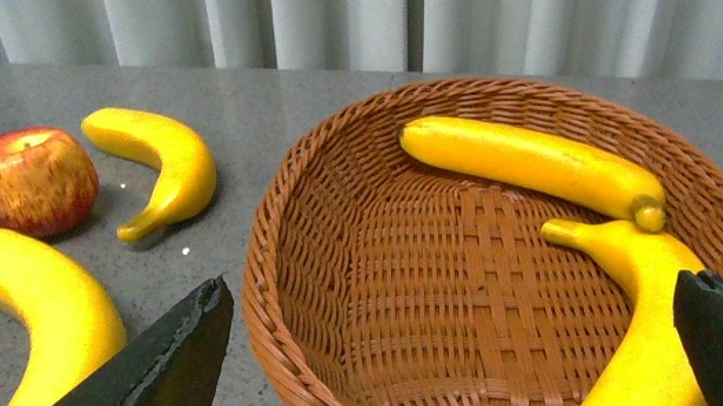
Could a small rightward step, from the camera's view, help line the gripper up with the short banana at x=579, y=172?
yes
If x increases rightward in the image, is the image x of the short banana at x=579, y=172 minus the image x of the red apple positive or negative?
positive
If the red apple were knocked straight sideways toward the farther of the photo's left and right edges, which edge would it head for, right or left?
right
Imagine wiping the image blank with a sideways stroke beginning at the right border. Does the long yellow banana at x=15, y=271 vanish ahead of the centre point?
no
If a hook dragged the long yellow banana at x=15, y=271 horizontally until it lined up with the picture's centre, would it move left or right?
right
